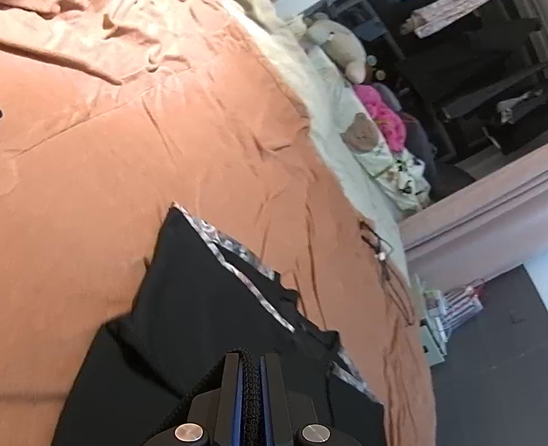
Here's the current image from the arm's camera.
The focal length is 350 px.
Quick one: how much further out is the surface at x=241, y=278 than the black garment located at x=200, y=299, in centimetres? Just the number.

7.7

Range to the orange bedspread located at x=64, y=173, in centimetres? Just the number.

29.0

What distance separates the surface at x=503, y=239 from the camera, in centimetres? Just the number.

173.8

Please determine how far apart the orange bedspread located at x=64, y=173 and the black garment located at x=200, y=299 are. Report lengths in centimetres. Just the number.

19.0

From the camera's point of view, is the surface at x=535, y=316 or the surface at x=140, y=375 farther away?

surface at x=535, y=316

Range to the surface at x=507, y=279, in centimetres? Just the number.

191.4

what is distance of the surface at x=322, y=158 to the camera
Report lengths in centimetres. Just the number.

106.0

